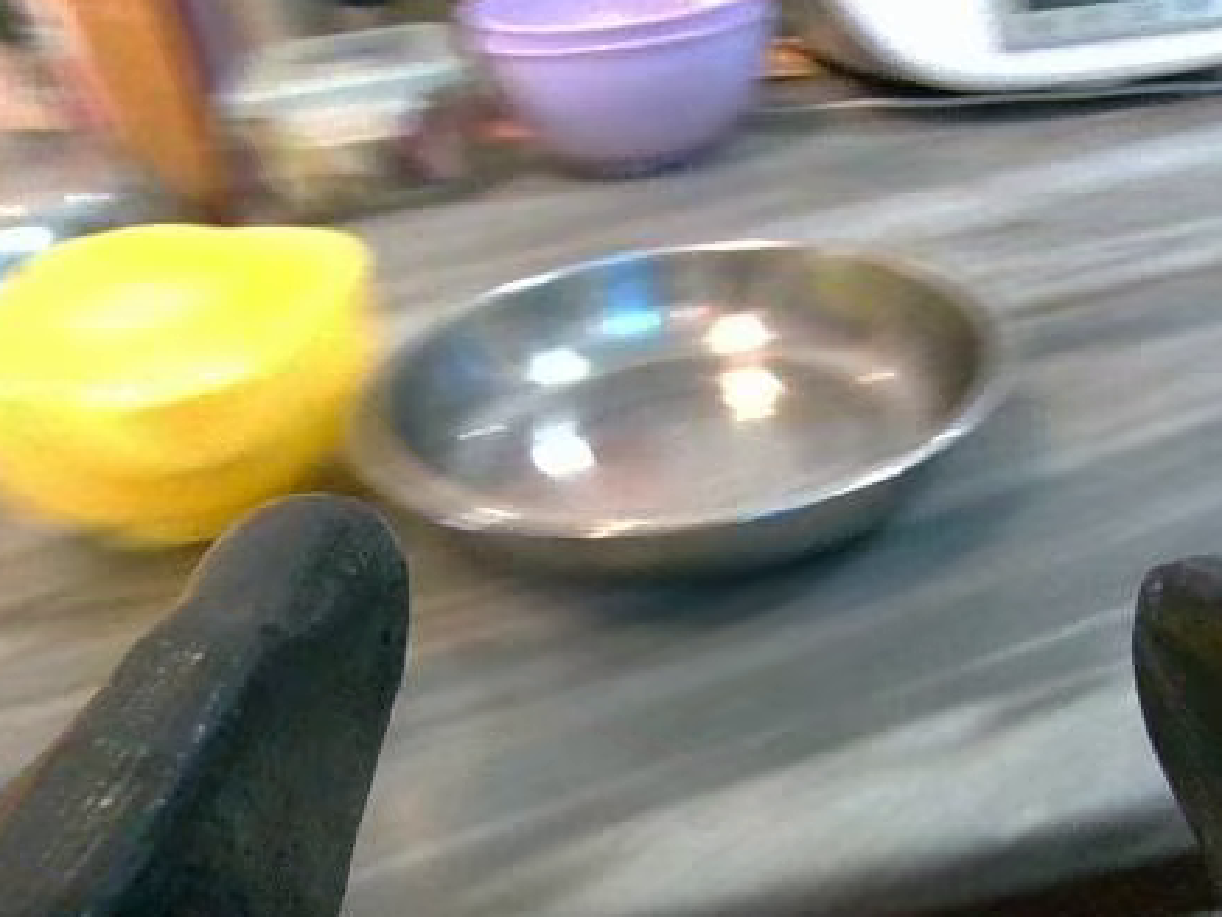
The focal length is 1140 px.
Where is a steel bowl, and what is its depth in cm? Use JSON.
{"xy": [679, 396], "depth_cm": 31.7}
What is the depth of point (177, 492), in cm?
25.9
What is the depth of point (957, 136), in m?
0.530
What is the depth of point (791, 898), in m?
0.189
